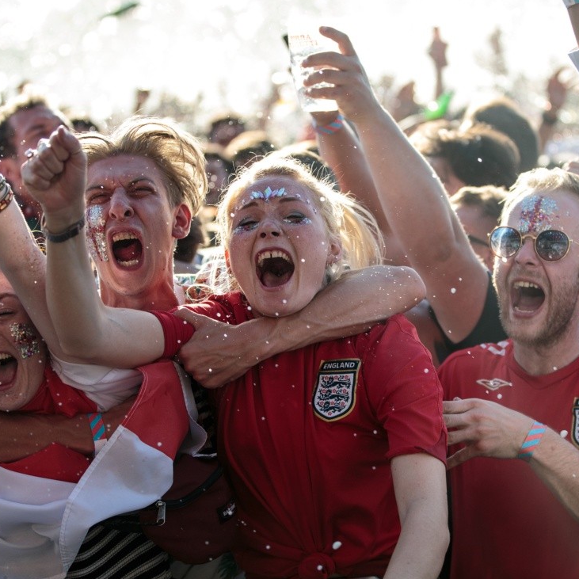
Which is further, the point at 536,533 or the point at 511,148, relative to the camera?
the point at 511,148

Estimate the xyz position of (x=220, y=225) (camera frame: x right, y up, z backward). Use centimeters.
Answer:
(-23, 22, -306)

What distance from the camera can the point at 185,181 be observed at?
10.6 feet

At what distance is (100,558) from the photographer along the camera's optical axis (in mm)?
2483

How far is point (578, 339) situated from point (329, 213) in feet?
3.25

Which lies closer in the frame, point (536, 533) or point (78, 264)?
point (78, 264)

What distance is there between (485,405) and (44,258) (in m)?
1.33

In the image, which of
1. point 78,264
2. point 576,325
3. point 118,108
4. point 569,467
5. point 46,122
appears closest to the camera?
point 78,264

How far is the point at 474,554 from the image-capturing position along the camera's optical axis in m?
2.84

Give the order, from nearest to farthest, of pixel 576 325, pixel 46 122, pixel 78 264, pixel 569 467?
pixel 78 264, pixel 569 467, pixel 576 325, pixel 46 122

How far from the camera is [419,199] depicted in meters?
3.35

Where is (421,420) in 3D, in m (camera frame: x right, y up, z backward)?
(0.34, -0.34, -2.34)

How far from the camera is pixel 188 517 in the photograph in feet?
8.19

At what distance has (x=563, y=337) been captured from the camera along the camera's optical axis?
10.2 ft

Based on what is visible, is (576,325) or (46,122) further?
(46,122)

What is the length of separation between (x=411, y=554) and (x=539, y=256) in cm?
145

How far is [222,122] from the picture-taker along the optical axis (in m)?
6.74

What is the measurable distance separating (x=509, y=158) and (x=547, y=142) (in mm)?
2687

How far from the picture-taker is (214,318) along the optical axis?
277cm

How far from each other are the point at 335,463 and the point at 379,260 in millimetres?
939

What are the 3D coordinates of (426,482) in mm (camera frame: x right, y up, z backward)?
(344, -484, -2256)

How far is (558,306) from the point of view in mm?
3136

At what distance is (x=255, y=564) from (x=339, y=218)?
1116 millimetres
